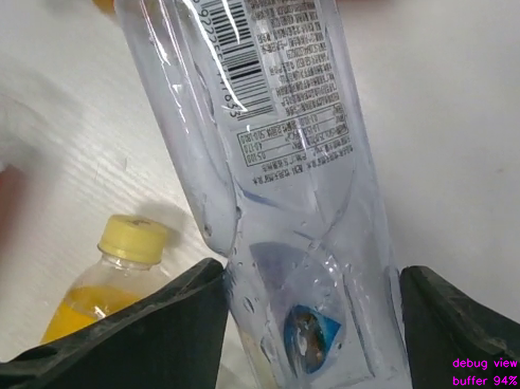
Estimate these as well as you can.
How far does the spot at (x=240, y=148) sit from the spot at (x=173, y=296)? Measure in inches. 1.5
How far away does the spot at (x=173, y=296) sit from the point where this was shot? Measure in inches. 4.2
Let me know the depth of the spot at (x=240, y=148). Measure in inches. 4.3
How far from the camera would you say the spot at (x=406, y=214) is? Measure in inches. 9.8
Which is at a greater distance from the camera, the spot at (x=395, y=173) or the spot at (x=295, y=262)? spot at (x=395, y=173)
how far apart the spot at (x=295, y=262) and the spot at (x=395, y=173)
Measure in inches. 5.9
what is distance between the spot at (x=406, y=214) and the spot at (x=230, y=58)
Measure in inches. 6.9
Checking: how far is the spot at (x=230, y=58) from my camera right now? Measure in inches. 4.1
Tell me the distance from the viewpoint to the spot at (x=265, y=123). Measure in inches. 4.2
